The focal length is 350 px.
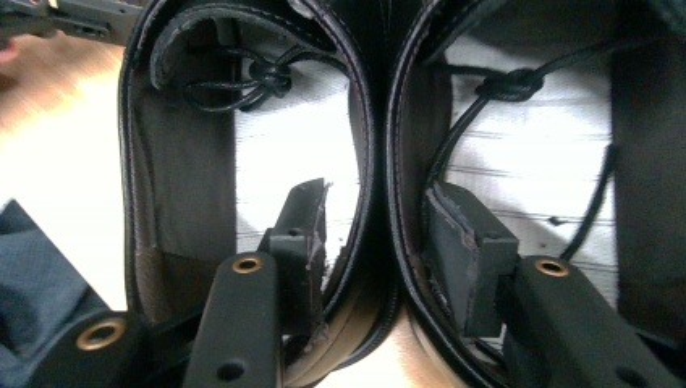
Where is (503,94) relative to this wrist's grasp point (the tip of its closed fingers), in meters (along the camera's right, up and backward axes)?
(0.051, 0.043, -0.018)

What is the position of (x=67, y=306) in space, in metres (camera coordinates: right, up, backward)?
(-0.180, -0.074, -0.228)

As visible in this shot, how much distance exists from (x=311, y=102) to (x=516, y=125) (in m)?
0.09

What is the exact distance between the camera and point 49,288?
9.14 inches

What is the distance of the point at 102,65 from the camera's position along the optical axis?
0.23 m

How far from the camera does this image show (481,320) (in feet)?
0.25

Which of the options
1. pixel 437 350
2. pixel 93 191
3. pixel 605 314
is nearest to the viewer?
pixel 605 314

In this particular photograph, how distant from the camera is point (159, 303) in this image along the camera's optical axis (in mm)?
107

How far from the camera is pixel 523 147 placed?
137 millimetres

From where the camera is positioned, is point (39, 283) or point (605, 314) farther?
point (39, 283)

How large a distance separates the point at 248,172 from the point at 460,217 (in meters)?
0.11

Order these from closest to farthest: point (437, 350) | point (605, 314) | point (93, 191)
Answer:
point (605, 314) → point (437, 350) → point (93, 191)

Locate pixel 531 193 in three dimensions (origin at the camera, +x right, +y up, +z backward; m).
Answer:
(0.073, 0.000, -0.135)

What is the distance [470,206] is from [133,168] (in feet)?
0.34

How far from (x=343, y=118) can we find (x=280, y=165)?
37 millimetres

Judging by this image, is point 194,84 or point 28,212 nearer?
point 194,84

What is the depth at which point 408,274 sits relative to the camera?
0.08 metres

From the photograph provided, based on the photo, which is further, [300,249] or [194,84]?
[194,84]

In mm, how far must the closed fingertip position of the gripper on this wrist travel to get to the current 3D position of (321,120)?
68

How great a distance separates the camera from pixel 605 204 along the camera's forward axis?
127mm

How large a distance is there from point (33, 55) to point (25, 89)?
0.03 meters

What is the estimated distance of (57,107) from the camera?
0.23 meters

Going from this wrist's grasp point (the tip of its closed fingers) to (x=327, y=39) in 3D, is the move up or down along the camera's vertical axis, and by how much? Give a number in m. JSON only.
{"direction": "up", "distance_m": 0.049}

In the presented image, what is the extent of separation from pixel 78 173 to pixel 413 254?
0.741 feet

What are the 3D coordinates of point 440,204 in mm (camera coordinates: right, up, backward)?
(25, -3, -90)

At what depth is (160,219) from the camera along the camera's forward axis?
0.412 ft

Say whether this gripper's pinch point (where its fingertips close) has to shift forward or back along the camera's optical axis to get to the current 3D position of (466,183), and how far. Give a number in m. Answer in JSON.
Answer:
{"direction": "forward", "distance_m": 0.029}
